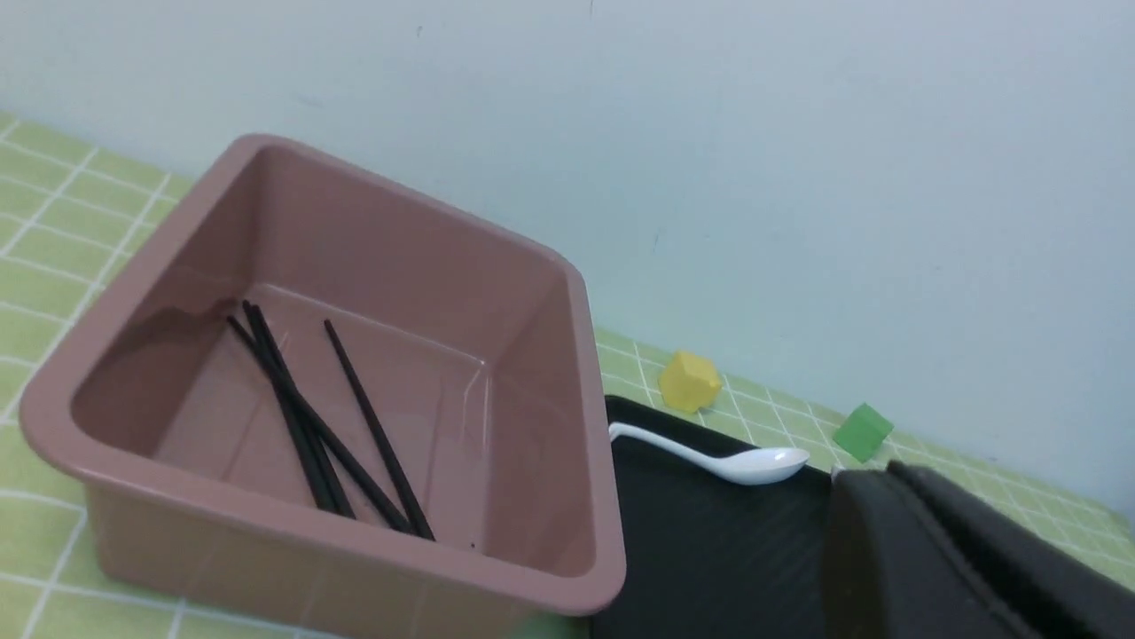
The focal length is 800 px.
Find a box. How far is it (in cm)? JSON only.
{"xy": [400, 248], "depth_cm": 51.0}
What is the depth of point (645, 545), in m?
0.48
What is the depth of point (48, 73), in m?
0.54
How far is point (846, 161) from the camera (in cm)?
62.6
